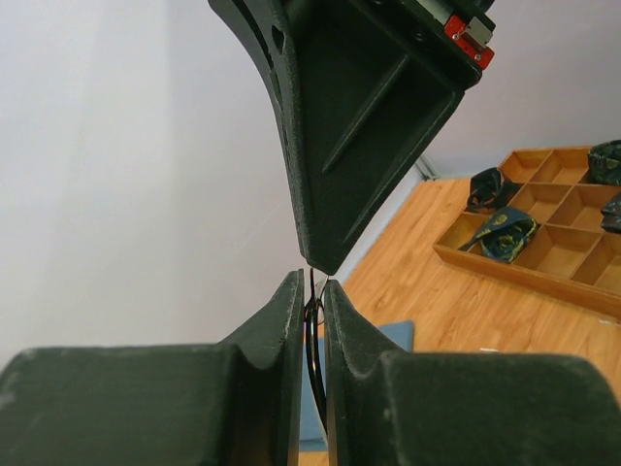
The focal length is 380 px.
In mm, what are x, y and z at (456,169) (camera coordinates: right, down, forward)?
(351, -168, 947)

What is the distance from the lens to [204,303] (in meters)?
0.776

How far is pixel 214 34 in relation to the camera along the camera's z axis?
75.4 centimetres

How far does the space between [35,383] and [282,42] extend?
4.88 inches

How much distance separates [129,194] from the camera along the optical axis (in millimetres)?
700

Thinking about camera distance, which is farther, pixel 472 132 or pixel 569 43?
pixel 472 132

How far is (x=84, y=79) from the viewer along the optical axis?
655 mm

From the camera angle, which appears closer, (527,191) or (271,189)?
(527,191)

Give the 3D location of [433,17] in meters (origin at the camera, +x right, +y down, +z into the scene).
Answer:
(0.037, -0.070, 0.120)

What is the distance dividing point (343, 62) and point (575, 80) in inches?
25.85

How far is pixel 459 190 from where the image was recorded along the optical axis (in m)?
0.854

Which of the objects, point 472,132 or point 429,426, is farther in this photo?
point 472,132

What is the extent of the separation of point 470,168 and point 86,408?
3.220 feet

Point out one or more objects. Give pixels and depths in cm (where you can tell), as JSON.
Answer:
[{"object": "compartmented wooden tray", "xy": [543, 254], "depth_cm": 57.2}, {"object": "thin silver wire keyring", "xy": [312, 335]}]

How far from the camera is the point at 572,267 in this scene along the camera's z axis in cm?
53.2

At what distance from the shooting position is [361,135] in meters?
0.137

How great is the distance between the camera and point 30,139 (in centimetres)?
62.5

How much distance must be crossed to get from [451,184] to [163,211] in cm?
63.9
